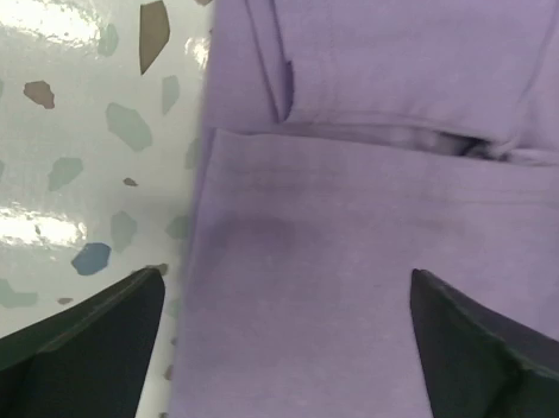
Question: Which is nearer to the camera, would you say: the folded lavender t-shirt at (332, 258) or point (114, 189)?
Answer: Point (114, 189)

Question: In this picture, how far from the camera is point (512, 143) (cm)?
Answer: 22.1 centimeters

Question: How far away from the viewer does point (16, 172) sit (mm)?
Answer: 176 millimeters

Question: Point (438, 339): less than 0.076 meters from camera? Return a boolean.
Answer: False

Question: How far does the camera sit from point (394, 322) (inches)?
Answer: 9.2 inches

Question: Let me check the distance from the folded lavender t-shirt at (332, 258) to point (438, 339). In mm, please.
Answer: 102 millimeters

